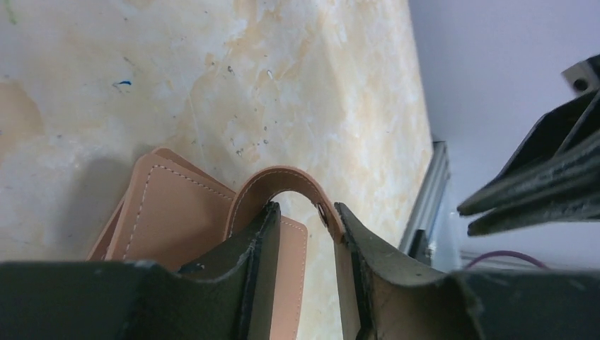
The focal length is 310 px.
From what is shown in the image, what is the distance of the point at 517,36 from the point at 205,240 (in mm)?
502

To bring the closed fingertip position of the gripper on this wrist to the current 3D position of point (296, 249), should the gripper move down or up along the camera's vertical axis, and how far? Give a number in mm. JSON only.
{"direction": "down", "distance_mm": 23}

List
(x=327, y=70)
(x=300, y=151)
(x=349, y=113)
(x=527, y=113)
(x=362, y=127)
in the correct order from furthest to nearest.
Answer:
(x=527, y=113) → (x=362, y=127) → (x=349, y=113) → (x=327, y=70) → (x=300, y=151)

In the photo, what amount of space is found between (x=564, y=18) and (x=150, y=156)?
1.697ft

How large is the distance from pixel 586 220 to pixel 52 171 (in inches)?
6.85

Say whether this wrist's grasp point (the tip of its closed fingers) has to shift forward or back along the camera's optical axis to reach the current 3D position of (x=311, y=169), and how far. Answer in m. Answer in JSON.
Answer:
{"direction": "forward", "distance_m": 0.063}

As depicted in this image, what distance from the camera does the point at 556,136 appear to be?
140 mm

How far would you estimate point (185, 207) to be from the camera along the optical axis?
110 millimetres

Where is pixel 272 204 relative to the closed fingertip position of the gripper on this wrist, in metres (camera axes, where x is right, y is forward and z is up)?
(-0.015, -0.008, 0.003)

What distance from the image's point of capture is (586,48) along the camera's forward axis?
0.396 meters

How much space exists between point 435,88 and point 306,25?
380 mm

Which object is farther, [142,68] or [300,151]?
[300,151]

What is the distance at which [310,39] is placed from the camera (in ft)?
0.695

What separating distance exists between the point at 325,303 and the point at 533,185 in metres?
0.165

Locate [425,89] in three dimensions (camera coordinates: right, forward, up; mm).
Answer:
(207, 523, 138)

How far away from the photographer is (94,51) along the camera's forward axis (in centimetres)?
10.4

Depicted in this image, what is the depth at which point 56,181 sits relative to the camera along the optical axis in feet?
0.313

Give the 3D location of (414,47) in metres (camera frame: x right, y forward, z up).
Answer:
(0.150, 0.416, 0.167)

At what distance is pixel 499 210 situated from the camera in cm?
11.2

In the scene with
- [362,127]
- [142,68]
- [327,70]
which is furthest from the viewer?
[362,127]

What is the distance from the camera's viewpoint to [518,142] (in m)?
0.504

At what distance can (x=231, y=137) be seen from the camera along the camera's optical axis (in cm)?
15.3

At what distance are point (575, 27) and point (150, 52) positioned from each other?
1.669 feet

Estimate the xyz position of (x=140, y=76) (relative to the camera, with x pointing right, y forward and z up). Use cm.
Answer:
(-6.4, 11.7, 3.6)

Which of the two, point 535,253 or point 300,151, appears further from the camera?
point 535,253

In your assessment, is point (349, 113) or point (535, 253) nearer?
point (349, 113)

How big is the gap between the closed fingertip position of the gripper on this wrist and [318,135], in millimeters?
83
